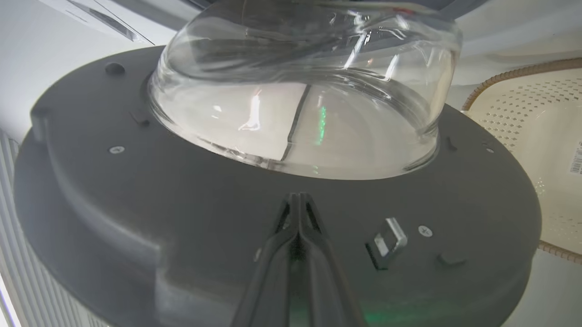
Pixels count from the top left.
Input: whether the spot at pixel [516, 23] is farther from the viewer than the spot at pixel [517, 56]
Yes or no?
Output: No
Input: Distance of the spot at pixel [516, 23] relative to the spot at pixel [521, 19]? Report lengths in cm. Just the number.
Output: 1.1
Input: Tell me the distance from the viewpoint to the spot at pixel [521, 19]. Report lengths in cm. Just the number.
Output: 24.2
